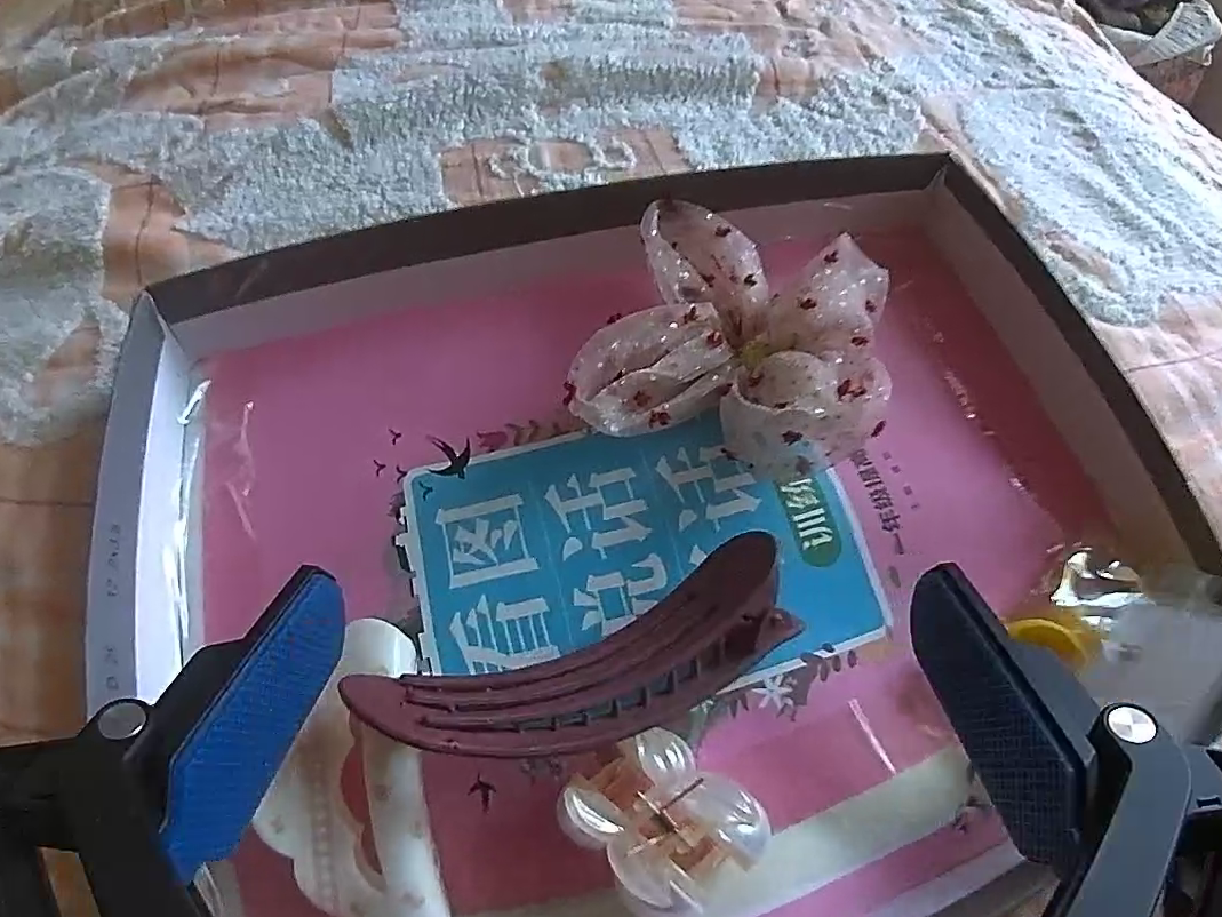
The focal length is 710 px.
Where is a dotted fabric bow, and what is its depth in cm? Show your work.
Location: (792, 374)
Endpoints: (639, 311), (889, 377)
Apparent size = sqrt((889 - 639)^2 + (377 - 311)^2) = 259 px
Physical size ≈ 7.1 cm
Distance = focal length * physical size / apparent size = 710 * 7.1 / 259 = 19.5 cm
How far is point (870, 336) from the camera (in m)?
0.204
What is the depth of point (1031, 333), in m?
0.223
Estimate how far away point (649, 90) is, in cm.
32.0
